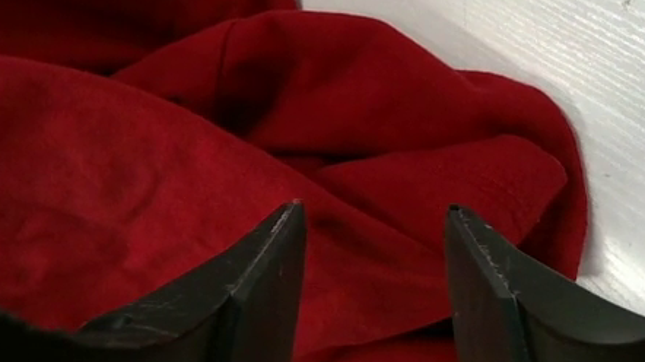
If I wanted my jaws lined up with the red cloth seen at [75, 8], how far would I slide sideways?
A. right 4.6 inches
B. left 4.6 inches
B. left 4.6 inches
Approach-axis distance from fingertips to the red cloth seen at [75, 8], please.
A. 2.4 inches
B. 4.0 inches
B. 4.0 inches
